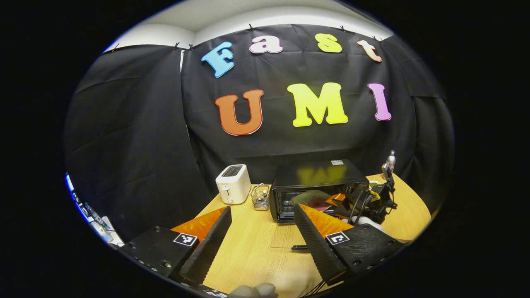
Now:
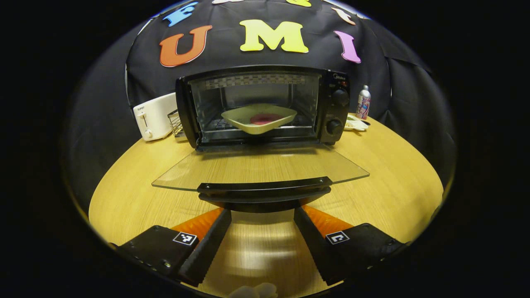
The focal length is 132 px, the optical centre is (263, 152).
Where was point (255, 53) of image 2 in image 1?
[305, 128]
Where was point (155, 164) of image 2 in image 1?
[243, 225]
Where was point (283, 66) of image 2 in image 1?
[334, 185]
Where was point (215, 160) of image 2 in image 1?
[287, 227]
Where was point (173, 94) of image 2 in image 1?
[243, 166]
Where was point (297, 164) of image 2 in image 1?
hidden
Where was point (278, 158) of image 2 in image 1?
hidden
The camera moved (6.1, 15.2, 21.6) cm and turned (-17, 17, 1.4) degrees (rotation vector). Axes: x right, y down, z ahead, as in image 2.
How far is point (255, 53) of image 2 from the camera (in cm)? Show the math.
In image 1: (305, 128)
Lens distortion: too large to triangulate
Depth ≈ 42.9 cm
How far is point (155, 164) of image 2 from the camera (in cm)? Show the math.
In image 1: (243, 225)
Lens distortion: too large to triangulate
Depth ≈ 24.0 cm
